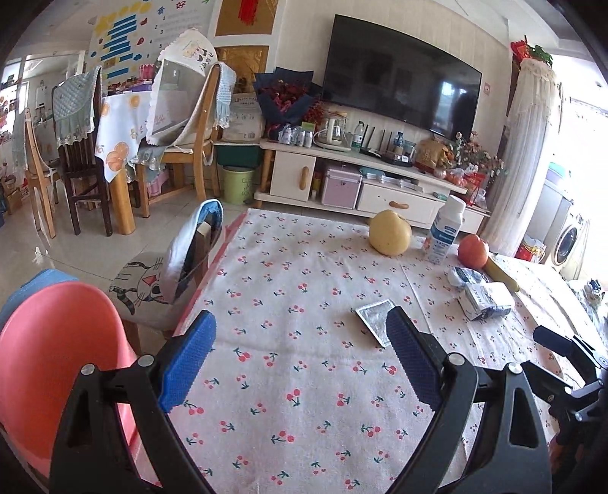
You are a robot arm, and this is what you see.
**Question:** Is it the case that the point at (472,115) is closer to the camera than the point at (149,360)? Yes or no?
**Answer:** No.

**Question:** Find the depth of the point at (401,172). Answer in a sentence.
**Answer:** The depth is 1.312 m.

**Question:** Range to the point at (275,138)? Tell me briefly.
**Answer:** 1.273 m or so.

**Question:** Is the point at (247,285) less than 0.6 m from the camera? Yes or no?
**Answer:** Yes.

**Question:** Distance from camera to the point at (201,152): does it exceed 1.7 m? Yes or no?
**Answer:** No.

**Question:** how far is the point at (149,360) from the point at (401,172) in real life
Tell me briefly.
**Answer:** 1.515 m

